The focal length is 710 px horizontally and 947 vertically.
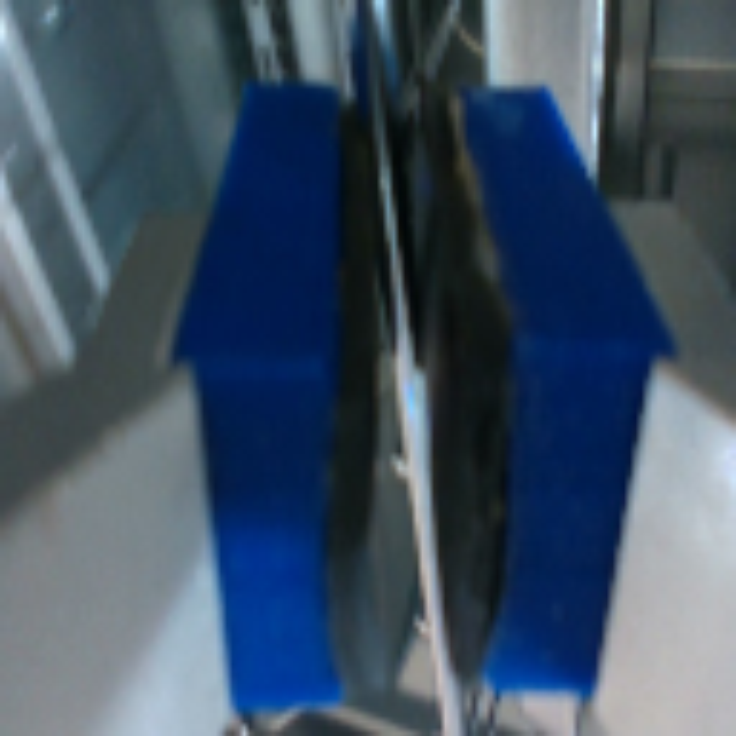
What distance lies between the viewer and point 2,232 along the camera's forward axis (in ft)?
1.014
